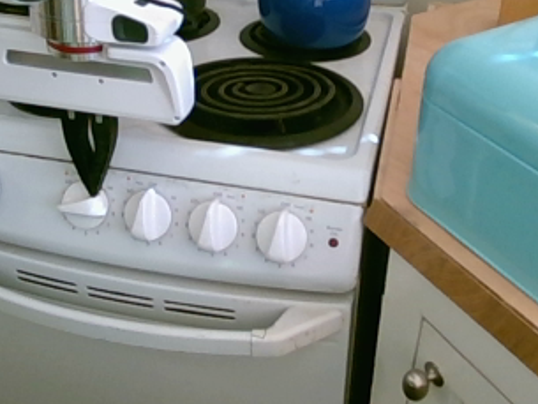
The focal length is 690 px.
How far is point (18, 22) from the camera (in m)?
0.622
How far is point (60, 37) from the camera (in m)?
0.579
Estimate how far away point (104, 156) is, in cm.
66.7
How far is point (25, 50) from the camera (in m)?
0.624
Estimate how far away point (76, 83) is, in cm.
62.6
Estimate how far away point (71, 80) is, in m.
0.625
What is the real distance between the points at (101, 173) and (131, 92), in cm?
10.3
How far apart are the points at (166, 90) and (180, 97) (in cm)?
1.4
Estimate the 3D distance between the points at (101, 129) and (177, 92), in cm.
9.6
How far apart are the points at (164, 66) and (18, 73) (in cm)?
14.6
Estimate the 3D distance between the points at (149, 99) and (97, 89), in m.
0.048
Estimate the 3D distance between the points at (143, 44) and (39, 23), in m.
0.090
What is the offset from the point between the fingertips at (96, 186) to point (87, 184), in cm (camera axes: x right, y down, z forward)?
-0.5, -0.3, -1.3
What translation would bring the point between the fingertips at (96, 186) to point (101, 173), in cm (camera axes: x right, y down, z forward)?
1.1, -1.4, -2.2
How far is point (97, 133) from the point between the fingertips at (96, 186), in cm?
7.0
